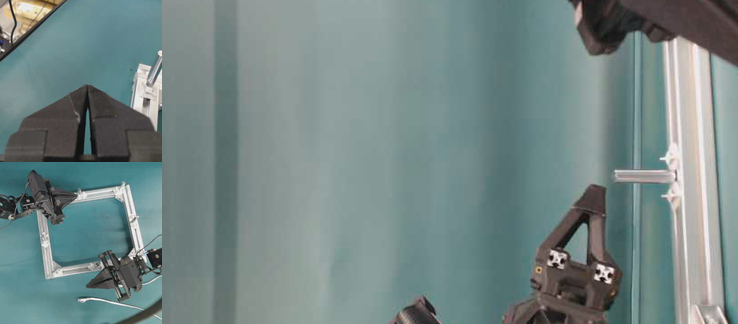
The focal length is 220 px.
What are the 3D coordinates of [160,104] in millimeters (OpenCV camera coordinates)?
(103, 31, 280)

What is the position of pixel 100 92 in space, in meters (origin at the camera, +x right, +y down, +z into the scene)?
(0.011, 0.007, 0.122)

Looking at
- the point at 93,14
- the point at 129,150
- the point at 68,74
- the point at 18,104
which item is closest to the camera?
the point at 129,150

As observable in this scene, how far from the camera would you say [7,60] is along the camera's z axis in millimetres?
324

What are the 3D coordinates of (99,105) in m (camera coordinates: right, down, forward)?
(0.008, 0.011, 0.099)

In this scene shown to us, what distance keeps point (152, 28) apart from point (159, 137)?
1.267 ft

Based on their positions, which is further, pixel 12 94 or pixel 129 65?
pixel 129 65

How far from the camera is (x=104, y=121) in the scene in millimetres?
82

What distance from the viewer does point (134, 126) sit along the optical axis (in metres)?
0.080

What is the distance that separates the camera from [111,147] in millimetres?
71

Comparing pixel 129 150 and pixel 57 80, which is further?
pixel 57 80

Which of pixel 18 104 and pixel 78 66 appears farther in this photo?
pixel 78 66

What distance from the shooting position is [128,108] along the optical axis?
0.094 meters

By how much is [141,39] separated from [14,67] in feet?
0.745

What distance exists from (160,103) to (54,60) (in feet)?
0.536

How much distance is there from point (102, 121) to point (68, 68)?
0.810 ft

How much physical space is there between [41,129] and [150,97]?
215 mm

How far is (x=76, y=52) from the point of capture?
0.352m

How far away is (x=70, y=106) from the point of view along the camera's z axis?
99 millimetres

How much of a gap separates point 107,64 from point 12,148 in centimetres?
28.0

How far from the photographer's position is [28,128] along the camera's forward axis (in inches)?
3.08

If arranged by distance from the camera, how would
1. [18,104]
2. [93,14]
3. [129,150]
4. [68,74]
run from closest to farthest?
[129,150]
[18,104]
[68,74]
[93,14]

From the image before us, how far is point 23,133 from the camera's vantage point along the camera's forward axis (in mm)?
76
